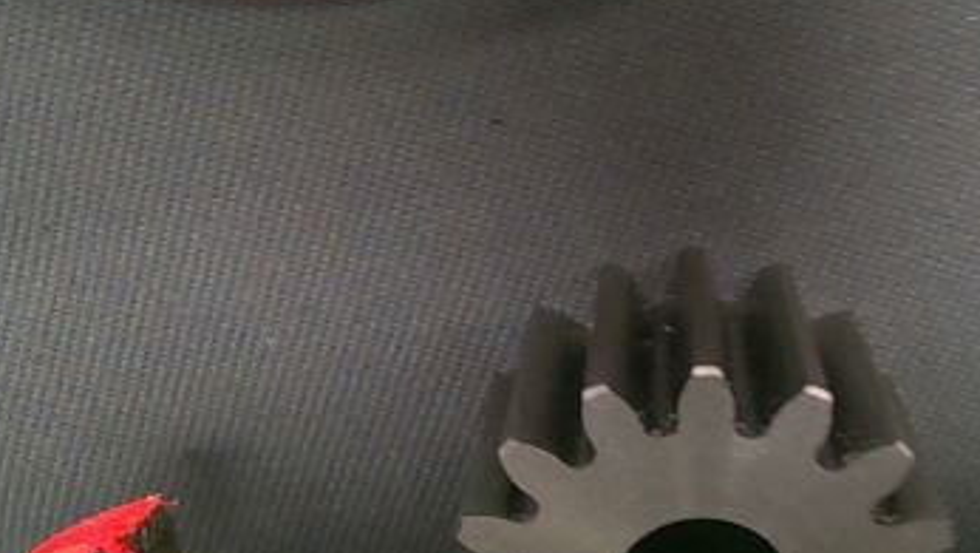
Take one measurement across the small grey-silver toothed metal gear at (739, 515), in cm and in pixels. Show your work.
Physical size ≈ 3.9 cm
Edges: (468, 507), (947, 522)
Size in pixels = √((947 − 468)² + (522 − 507)²) = 479 px
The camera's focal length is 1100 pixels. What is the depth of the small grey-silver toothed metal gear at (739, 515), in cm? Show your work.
Distance = focal length × physical size ÷ size in pixels = 1100 × 3.9 ÷ 479 = 9.0 cm
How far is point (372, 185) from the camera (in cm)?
10.1
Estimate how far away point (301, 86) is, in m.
0.098
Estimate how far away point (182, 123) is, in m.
0.099
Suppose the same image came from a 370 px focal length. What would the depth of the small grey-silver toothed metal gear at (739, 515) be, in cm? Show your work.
Distance = focal length × physical size ÷ size in pixels = 370 × 3.9 ÷ 479 = 3.0 cm
